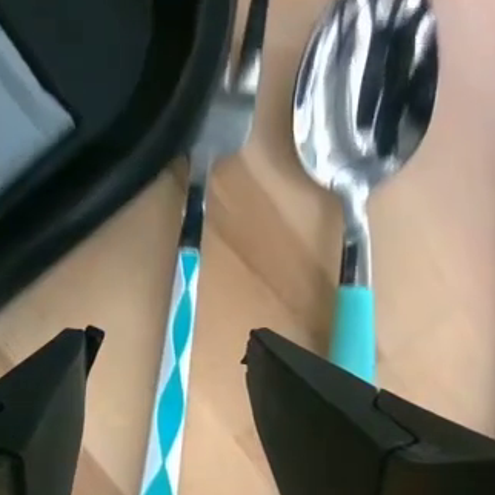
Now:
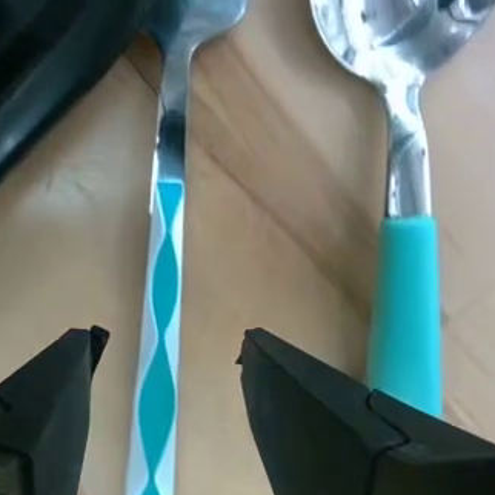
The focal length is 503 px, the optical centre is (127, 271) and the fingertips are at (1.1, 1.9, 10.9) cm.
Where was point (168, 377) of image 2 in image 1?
[180, 391]
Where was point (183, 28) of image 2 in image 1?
[206, 148]
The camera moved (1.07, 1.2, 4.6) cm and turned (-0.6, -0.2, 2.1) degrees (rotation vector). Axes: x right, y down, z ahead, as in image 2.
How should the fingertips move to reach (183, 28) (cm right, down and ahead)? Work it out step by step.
Match in image 1: (206, 148)
Lens distortion: small
Corrected for the turn = (206, 148) rotated by (0.6, 0.2, -2.1) degrees = (203, 139)
Shift in y = 139 − 28 = 111 px
Pixels from centre = 139 − 271 = -132 px
Depth = (focal length × move down − pixels from centre × move ahead) ÷ shift = (503 × 1.2 − (-132) × 4.6) ÷ 111 = (603.6 − (-607.2)) ÷ 111 = 1210.8 ÷ 111 = 10.9 cm
Right of the camera = (x − centre x) × depth ÷ focal length = (183 − 127) × 10.9 ÷ 503 = 1.2 cm
Down from the camera = (y − centre y) × depth ÷ focal length = (28 − 271) × 10.9 ÷ 503 = -5.3 cm
From the fingertips = (right, down, depth) − fingertips = (1.2, -5.3, 10.9) − (1.1, 1.9, 10.9) = (0.1, -7.2, 0.0) cm
Between the fingers? no
